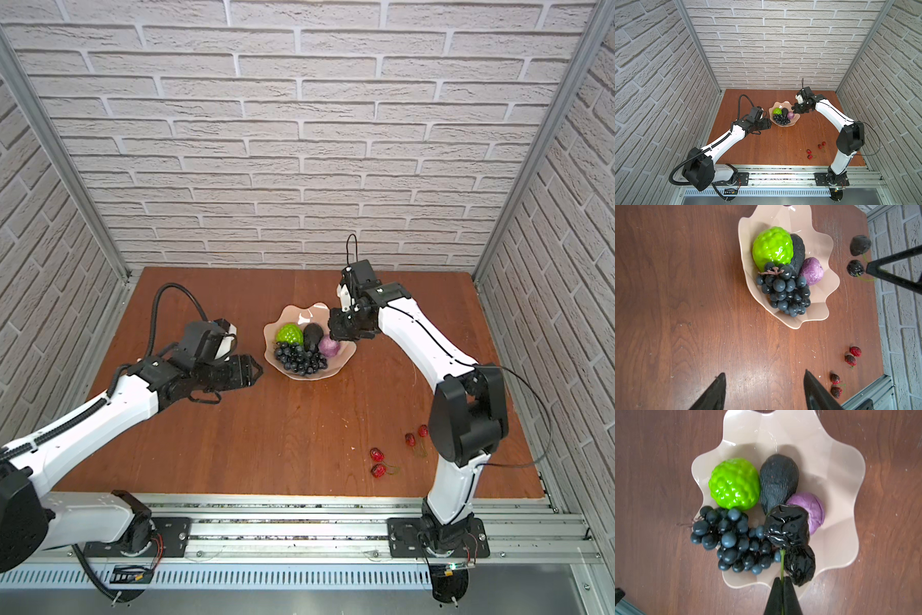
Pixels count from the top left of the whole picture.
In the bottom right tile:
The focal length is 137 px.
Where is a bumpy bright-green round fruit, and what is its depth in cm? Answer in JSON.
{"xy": [734, 486], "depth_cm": 17.8}
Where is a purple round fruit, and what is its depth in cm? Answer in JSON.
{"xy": [815, 512], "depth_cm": 16.8}
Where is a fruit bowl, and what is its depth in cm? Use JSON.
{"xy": [838, 456], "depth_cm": 16.7}
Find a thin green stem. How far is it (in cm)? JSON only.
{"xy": [782, 560], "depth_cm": 10.5}
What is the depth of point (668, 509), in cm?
34.0
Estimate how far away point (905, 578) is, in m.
0.197
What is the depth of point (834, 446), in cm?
16.5
